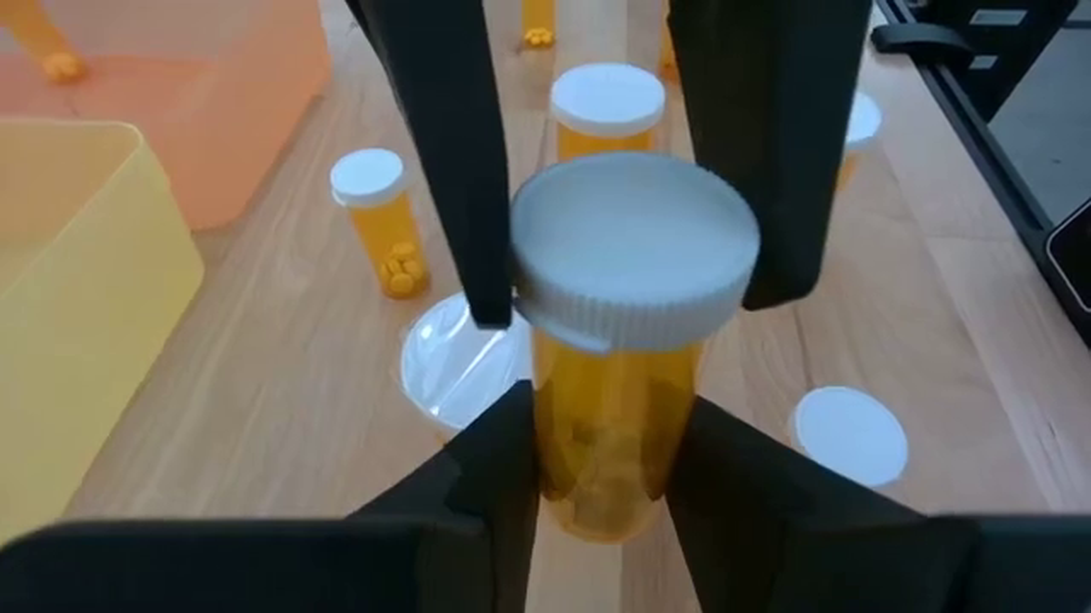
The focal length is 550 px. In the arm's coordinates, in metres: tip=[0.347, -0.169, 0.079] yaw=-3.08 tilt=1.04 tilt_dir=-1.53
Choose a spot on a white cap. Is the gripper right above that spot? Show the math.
White cap: at (634, 256)
Going straight down, the gripper lands at: (601, 407)
Error right in the image ~ -0.003 m
Error up in the image ~ -0.017 m (measured in the arm's xy plane; from this camera angle, the point appears above the landing spot)
Image right, in the arm's axes = (cos(yaw), sin(yaw)) = (cos(-3.08), sin(-3.08)) = (-0.998, -0.062)
Image up, in the arm's axes = (-sin(yaw), cos(yaw)) = (0.062, -0.998)
Move = error right * image right + error up * image up = -0.003 * (-0.998, -0.062) + (-0.017) * (0.062, -0.998) = (0.002, 0.017) m
Target = tip + move = (0.347, -0.169) + (0.002, 0.017) = (0.349, -0.152) m
Length of the move = sqrt(0.002**2 + 0.017**2) = 0.017 m
Lined up (within 0.02 m)? 0.017 < 0.02, so yes
